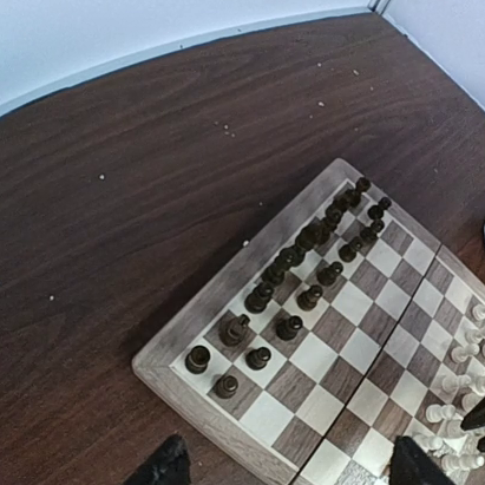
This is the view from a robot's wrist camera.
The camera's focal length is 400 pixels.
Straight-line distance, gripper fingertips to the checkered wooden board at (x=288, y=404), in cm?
Around 19.7 centimetres.
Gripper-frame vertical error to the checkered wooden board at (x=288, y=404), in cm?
13.2 centimetres down.
